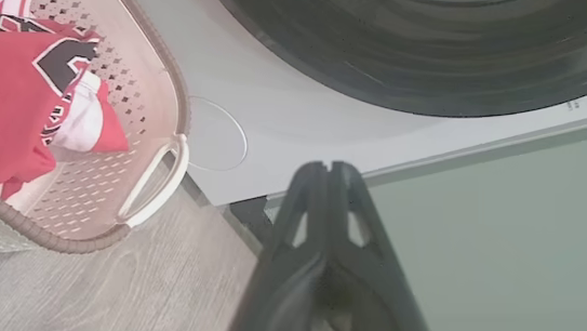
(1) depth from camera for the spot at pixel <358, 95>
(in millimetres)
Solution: approximately 508 mm
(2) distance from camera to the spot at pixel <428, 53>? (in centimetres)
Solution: approximately 46.7 cm
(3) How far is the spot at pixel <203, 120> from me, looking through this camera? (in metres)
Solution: approximately 0.645 m
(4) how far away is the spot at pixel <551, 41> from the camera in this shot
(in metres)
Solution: approximately 0.430 m
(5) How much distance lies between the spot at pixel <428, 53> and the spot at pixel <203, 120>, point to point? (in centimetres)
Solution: approximately 29.3 cm
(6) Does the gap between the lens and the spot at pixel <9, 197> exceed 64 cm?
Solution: nope
